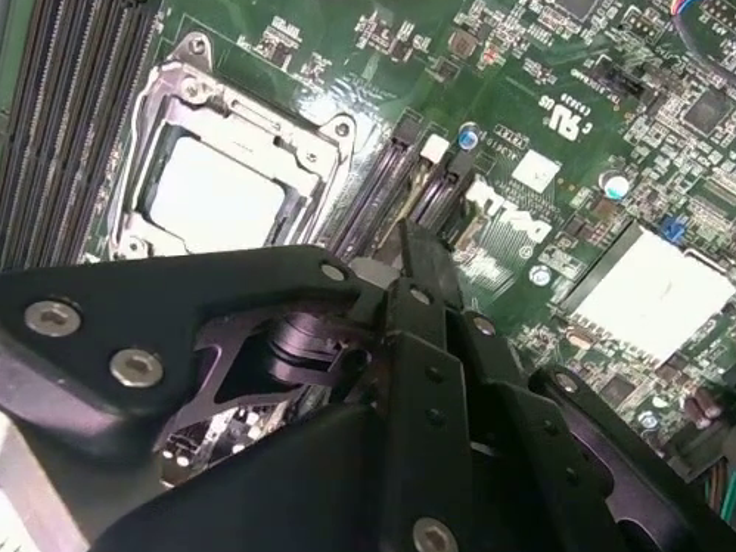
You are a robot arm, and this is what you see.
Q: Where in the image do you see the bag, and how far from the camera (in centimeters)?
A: no bag in this image
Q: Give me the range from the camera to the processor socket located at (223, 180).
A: 21.4 centimetres
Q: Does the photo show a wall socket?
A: no
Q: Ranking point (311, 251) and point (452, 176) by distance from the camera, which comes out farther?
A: point (452, 176)
